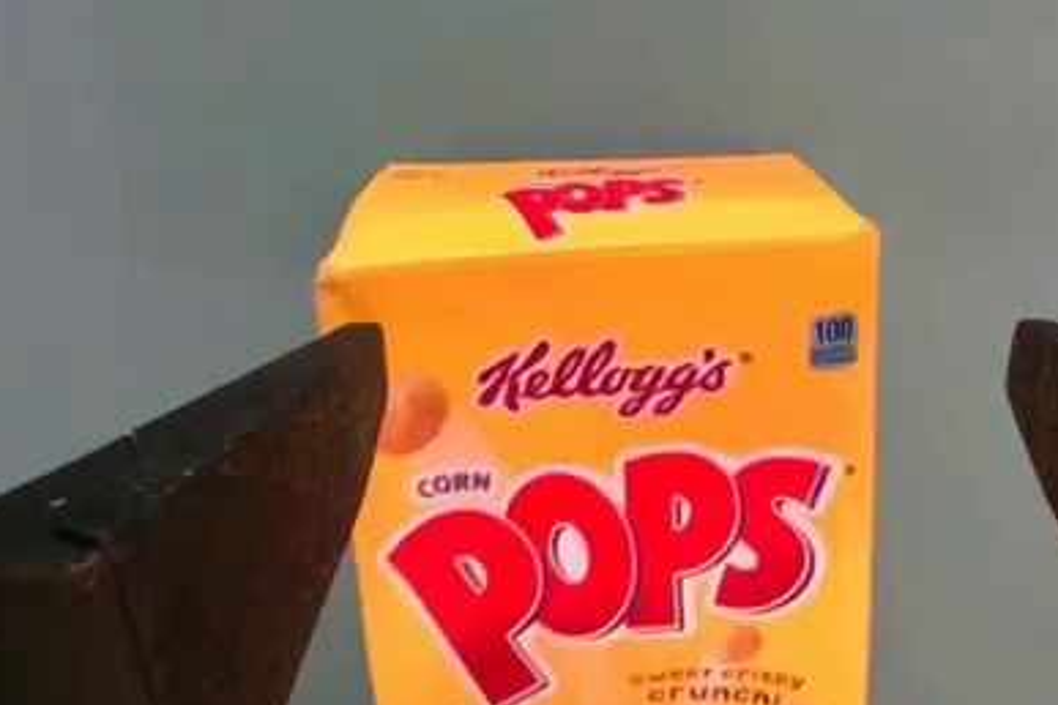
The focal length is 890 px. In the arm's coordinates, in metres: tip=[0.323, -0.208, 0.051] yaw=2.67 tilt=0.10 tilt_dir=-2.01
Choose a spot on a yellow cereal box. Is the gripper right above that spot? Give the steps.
Yellow cereal box: at (613, 528)
Spot straight below the gripper: (727, 379)
Offset right in the image ≈ -0.014 m
Offset up in the image ≈ -0.021 m
Image right, in the arm's axes = (cos(yaw), sin(yaw)) = (cos(2.67), sin(2.67)) = (-0.891, 0.454)
Image up, in the arm's axes = (-sin(yaw), cos(yaw)) = (-0.454, -0.891)
Move = offset right * image right + offset up * image up = -0.014 * (-0.891, 0.454) + (-0.021) * (-0.454, -0.891) = (0.022, 0.012) m
Target = tip + move = (0.323, -0.208) + (0.022, 0.012) = (0.345, -0.196) m
Distance to move = sqrt(0.022^2 + 0.012^2) = 0.025 m
Lined up (within 0.02 m)? 0.025 >= 0.02, so no
